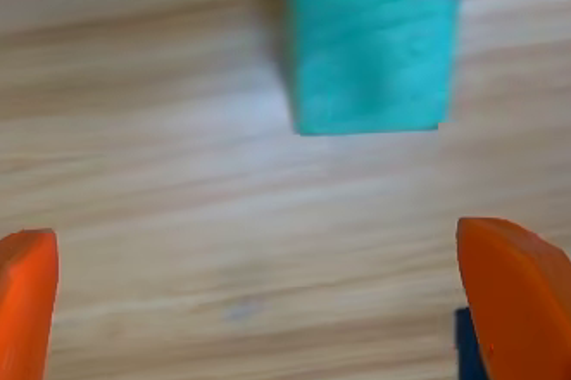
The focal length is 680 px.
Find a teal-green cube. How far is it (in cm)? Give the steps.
Location: (373, 16)
Opposite edges: (289, 45), (454, 39)
Apparent span = sqrt((454 - 289)^2 + (45 - 39)^2) = 165 px
Physical span: about 4.1 cm
Depth = focal length * physical span / apparent span = 680 * 4.1 / 165 = 16.9 cm
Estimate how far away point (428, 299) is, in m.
0.260
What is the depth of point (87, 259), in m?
0.248
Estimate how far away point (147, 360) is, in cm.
27.2
